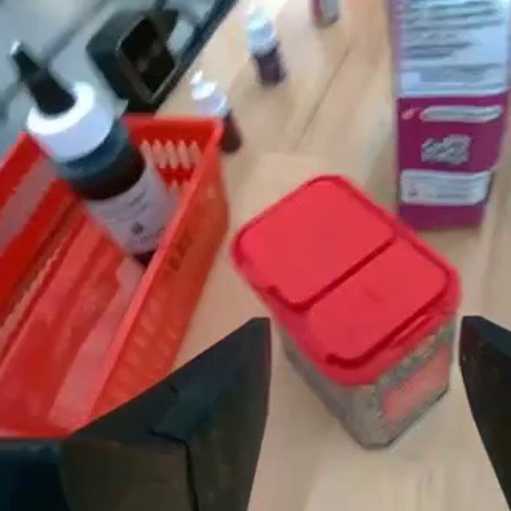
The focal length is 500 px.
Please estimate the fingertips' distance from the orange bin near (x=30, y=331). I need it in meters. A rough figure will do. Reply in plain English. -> Straight-line range from the fingertips to the orange bin near (x=30, y=331): 0.21 m.
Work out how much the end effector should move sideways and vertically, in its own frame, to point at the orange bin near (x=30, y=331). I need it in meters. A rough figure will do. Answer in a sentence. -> To line the gripper up with the orange bin near (x=30, y=331) in its own frame, it should move 0.16 m left and 0.07 m down.
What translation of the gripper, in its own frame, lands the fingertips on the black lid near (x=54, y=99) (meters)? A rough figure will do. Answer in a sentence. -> Relative to the gripper's fingertips, the black lid near (x=54, y=99) is positioned 0.11 m left, 0.04 m up and 0.09 m forward.
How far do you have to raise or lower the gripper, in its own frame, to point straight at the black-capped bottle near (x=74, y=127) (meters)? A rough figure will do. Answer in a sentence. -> For the arm to point straight at the black-capped bottle near (x=74, y=127), its up/down shift in the gripper's own frame is 0.03 m up.
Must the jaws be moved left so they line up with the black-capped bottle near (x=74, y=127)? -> yes
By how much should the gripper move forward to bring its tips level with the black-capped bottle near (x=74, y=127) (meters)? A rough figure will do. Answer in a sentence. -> The fingertips would come level with the black-capped bottle near (x=74, y=127) after a forward move of 0.09 m.
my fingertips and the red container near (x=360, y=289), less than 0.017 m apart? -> no
